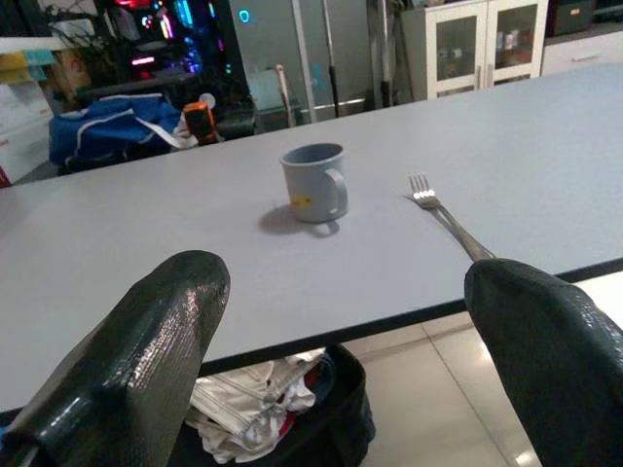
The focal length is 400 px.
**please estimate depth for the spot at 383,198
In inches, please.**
~20.1 in

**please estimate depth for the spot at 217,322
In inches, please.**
~3.8 in

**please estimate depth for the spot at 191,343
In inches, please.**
~3.1 in

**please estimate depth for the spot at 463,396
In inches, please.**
~39.6 in

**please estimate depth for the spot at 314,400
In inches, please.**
~34.0 in

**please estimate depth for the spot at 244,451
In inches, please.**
~31.6 in

